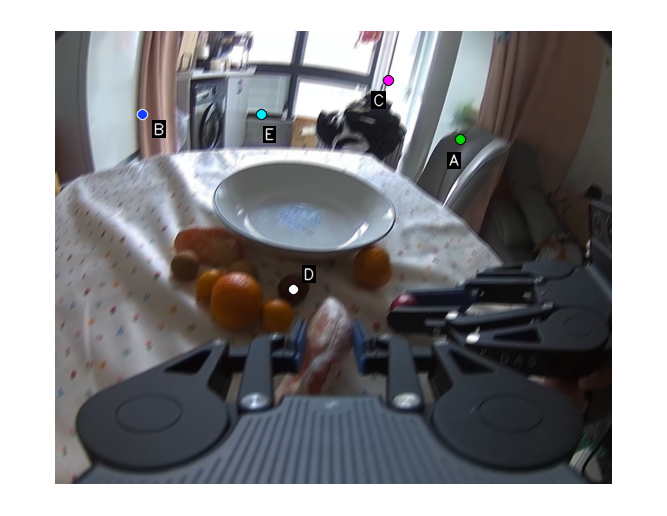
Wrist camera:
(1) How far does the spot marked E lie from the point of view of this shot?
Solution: roughly 2427 mm
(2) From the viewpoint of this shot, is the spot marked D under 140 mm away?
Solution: no
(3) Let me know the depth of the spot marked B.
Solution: roughly 765 mm
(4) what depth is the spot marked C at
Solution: roughly 1728 mm
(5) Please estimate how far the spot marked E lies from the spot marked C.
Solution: roughly 1423 mm
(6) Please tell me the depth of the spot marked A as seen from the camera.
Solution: roughly 1039 mm
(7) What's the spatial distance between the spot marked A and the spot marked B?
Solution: roughly 1482 mm
